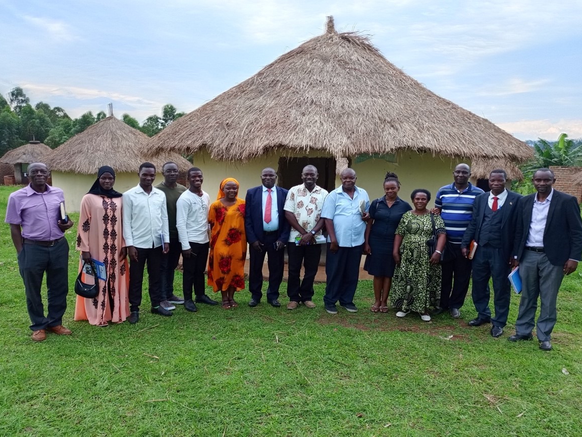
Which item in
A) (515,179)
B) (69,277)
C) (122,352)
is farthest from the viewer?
(515,179)

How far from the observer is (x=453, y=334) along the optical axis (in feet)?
13.6

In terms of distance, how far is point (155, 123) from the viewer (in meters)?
25.8

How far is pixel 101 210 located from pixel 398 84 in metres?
5.92

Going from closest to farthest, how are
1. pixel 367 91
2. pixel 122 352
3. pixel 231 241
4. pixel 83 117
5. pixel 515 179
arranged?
pixel 122 352, pixel 231 241, pixel 367 91, pixel 515 179, pixel 83 117

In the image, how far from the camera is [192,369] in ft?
10.7

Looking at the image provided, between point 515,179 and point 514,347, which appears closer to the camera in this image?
point 514,347

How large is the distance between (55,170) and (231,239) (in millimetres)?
12655

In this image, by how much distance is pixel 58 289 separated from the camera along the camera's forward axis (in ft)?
12.3

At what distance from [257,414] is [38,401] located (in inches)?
58.0

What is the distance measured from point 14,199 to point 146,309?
5.87 ft

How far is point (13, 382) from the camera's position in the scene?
3008 millimetres

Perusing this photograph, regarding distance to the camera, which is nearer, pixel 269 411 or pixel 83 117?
pixel 269 411

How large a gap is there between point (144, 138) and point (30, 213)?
12696 millimetres

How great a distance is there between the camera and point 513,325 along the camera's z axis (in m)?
4.52

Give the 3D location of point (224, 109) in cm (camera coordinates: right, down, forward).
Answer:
(-116, -188, 727)

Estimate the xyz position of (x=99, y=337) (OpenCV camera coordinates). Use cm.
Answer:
(-175, 108, 381)

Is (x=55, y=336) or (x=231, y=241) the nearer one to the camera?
(x=55, y=336)

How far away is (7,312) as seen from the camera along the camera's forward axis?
14.6 feet

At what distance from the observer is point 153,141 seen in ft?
25.1

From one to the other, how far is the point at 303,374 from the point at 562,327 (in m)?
3.05

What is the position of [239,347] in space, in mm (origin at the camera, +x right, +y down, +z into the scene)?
(-457, 1129, 3682)

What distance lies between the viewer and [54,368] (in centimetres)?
322
